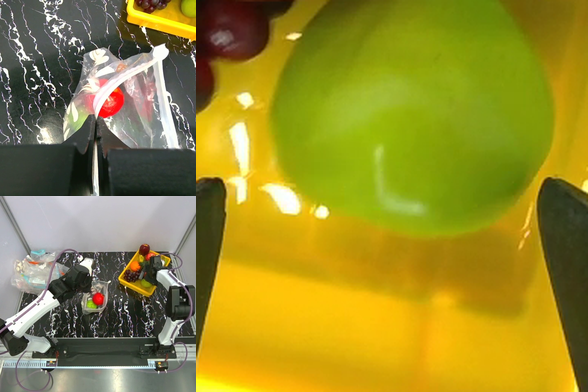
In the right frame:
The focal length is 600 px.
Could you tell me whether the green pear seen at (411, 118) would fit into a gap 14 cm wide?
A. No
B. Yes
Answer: B
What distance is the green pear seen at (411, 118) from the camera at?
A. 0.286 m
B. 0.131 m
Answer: B
